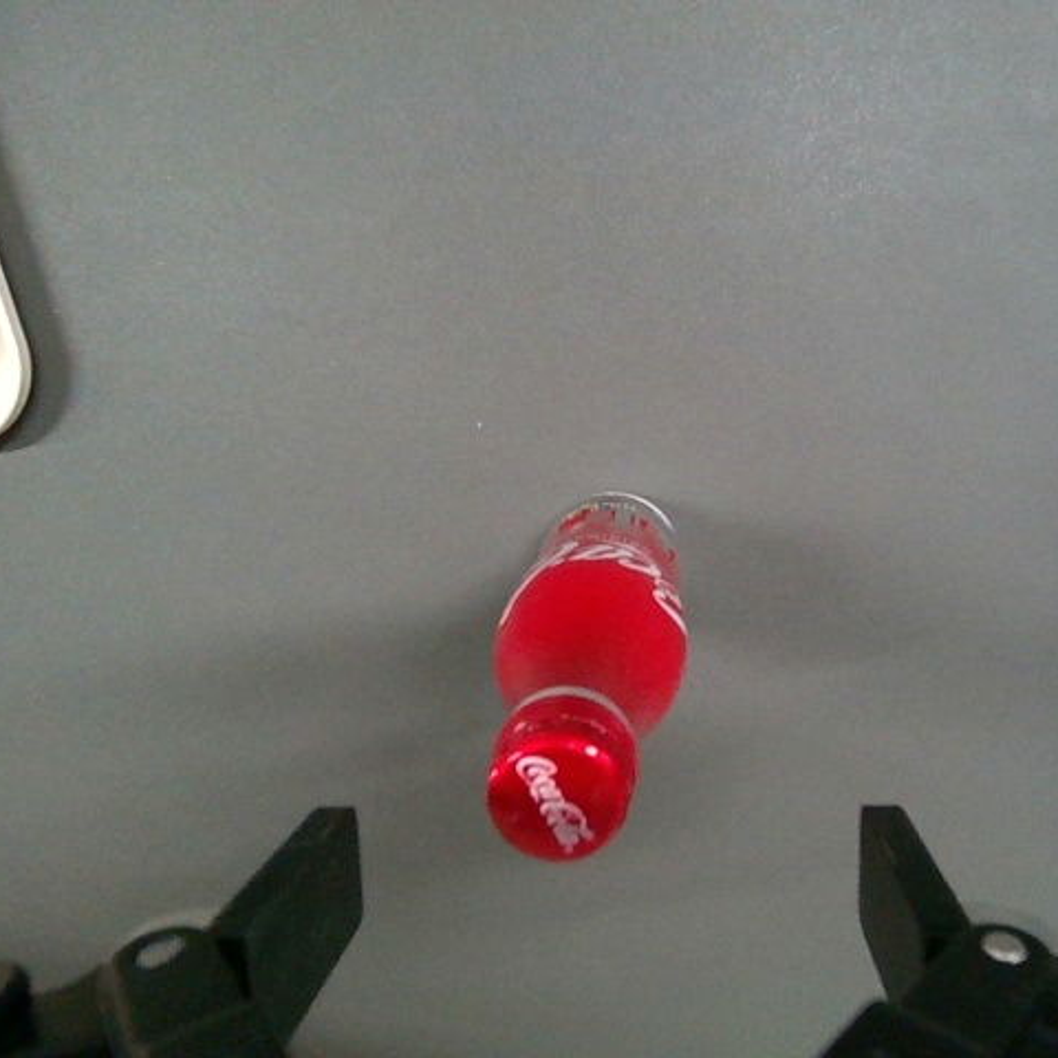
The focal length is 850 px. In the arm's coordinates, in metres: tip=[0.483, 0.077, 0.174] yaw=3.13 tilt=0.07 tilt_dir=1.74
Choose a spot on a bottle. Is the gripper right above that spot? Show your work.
Bottle: pixel (591, 646)
Spot straight below the gripper: (600, 822)
Error right in the picture ~ -0.003 m
Error up in the picture ~ 0.020 m
Picture right, in the arm's axes = (cos(yaw), sin(yaw)) = (cos(3.13), sin(3.13)) = (-1.000, 0.012)
Picture up, in the arm's axes = (-sin(yaw), cos(yaw)) = (-0.012, -1.000)
Move = error right * picture right + error up * picture up = -0.003 * (-1.000, 0.012) + 0.020 * (-0.012, -1.000) = (0.003, -0.020) m
Goal = tip + move = (0.483, 0.077) + (0.003, -0.020) = (0.486, 0.057) m
Length of the move = sqrt(0.003**2 + (-0.020)**2) = 0.02022 m
Lined up (within 0.02 m)? 0.02022 >= 0.02, so no
